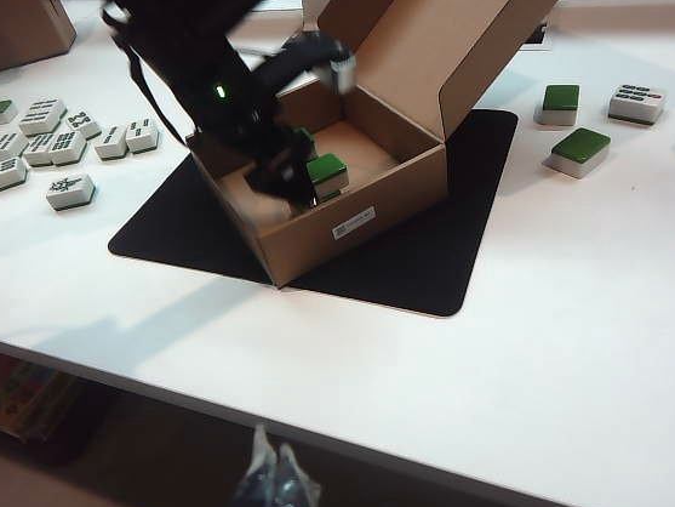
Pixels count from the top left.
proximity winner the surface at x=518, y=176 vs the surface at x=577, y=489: the surface at x=577, y=489
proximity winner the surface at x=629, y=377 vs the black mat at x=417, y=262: the surface at x=629, y=377
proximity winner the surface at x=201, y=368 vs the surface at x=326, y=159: the surface at x=201, y=368
